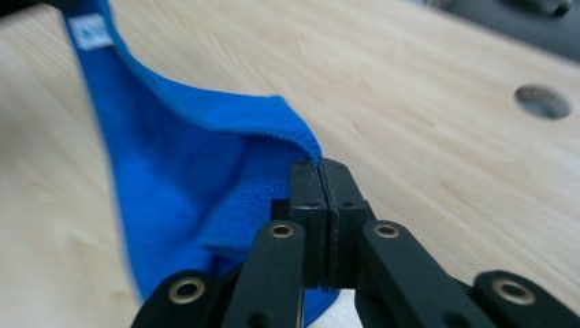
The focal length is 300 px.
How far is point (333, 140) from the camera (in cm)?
26.8
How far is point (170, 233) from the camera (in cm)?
21.4
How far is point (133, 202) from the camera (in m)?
0.227
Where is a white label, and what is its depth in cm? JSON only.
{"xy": [90, 33], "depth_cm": 20.5}
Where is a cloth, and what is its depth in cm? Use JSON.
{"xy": [185, 178], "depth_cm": 23.3}
